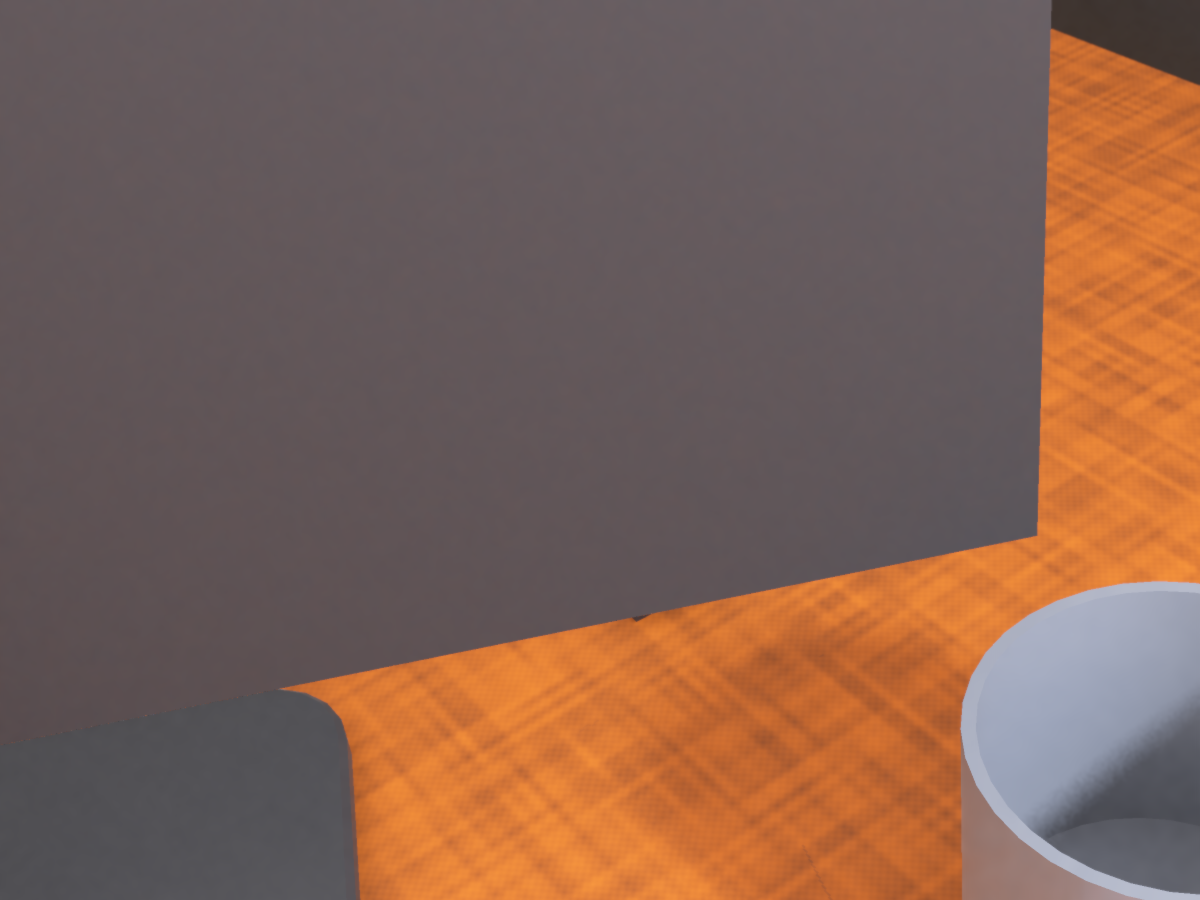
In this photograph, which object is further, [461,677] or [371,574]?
[461,677]

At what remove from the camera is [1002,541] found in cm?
38.7

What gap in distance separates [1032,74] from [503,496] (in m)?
0.13

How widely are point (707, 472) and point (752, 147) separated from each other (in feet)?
0.24

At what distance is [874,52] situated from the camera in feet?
1.03

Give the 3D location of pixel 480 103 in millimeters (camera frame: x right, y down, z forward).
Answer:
(-20, -59, 307)

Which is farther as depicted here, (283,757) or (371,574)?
(283,757)

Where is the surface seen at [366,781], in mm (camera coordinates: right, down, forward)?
(-62, 88, 480)

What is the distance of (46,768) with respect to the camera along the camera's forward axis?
485 mm

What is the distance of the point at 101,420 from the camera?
33.4 centimetres

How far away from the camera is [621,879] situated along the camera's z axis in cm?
44.3

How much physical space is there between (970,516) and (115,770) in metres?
0.24

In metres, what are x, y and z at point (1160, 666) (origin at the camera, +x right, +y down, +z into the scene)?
(0.124, 0.048, 0.401)

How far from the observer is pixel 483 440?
1.148 ft

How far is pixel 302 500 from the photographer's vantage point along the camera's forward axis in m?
0.35

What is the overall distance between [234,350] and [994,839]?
17.3 centimetres

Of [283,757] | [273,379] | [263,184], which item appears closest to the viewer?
[263,184]

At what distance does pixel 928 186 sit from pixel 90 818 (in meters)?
0.28

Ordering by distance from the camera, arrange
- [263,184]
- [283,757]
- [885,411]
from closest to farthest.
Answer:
[263,184]
[885,411]
[283,757]

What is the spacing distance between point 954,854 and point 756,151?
0.20 m

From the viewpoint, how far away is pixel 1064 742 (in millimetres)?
413

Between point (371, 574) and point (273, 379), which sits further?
point (371, 574)

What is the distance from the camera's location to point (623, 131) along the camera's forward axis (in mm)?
315
